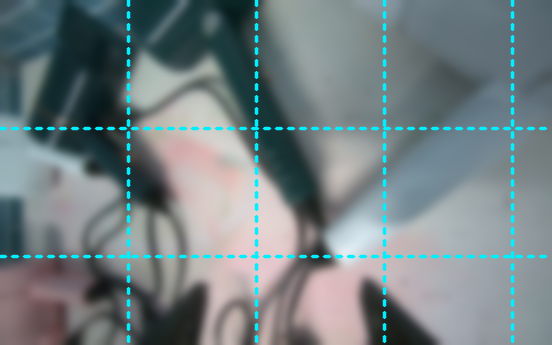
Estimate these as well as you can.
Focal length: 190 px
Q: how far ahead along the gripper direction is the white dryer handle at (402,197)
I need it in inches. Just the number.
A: 1.6
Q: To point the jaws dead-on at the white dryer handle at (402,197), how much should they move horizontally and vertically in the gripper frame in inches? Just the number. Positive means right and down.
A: [+3.0, -0.9]
